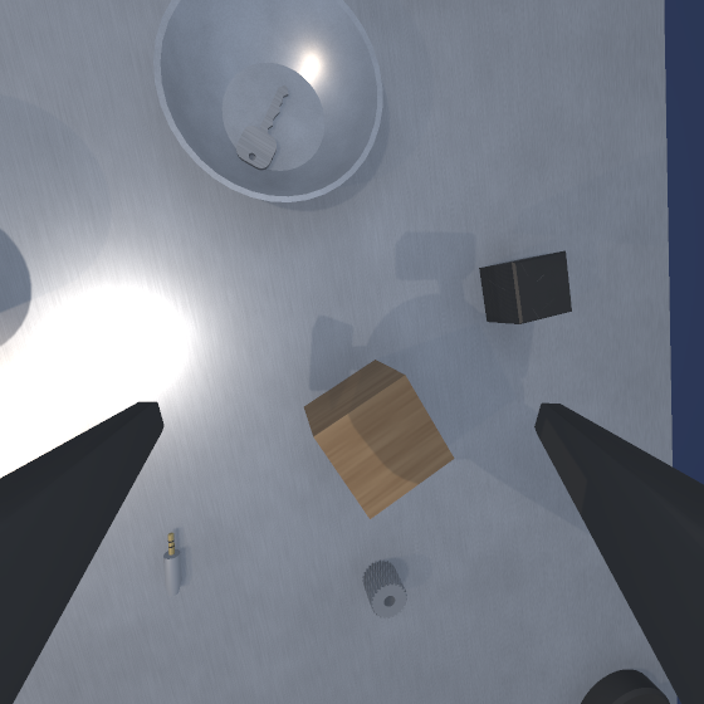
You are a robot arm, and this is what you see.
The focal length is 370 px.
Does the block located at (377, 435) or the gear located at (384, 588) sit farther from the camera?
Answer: gear
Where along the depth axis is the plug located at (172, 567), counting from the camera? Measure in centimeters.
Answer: 23.1
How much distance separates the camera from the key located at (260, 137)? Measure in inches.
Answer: 8.3
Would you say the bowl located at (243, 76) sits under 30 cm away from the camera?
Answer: Yes
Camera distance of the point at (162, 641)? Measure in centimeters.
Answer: 24.5
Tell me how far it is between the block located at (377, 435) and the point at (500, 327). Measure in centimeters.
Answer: 13.6
